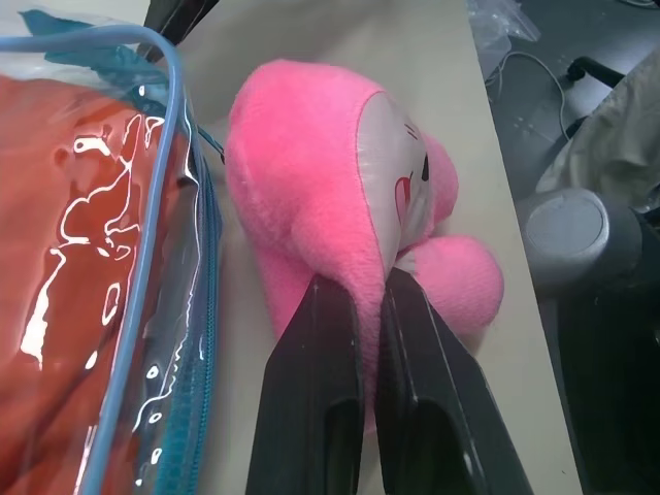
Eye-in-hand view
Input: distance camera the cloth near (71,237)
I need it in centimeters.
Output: Roughly 12.2 centimeters
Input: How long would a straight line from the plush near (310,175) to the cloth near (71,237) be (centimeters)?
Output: Roughly 8.2 centimeters
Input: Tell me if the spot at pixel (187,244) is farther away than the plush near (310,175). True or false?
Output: True
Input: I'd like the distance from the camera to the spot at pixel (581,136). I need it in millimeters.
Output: Roughly 1043 millimeters
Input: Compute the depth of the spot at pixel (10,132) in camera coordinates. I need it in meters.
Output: Roughly 0.134 meters
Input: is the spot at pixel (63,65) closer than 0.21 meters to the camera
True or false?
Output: True
